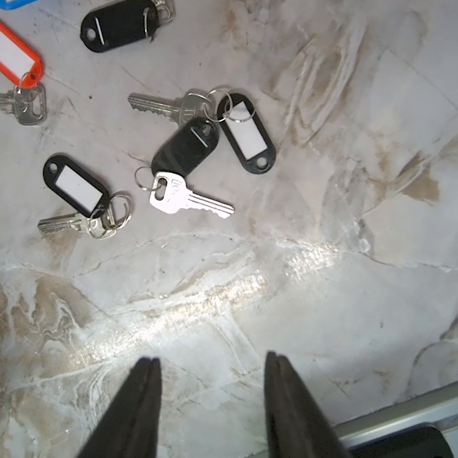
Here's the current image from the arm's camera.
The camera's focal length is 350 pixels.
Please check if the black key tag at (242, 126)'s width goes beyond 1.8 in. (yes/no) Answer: No
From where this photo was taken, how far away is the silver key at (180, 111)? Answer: Around 8.2 in.
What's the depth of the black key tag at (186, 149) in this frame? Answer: Roughly 8.3 in.
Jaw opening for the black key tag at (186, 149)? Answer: Close to 0.9 in.
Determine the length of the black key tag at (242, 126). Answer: close to 1.9 in
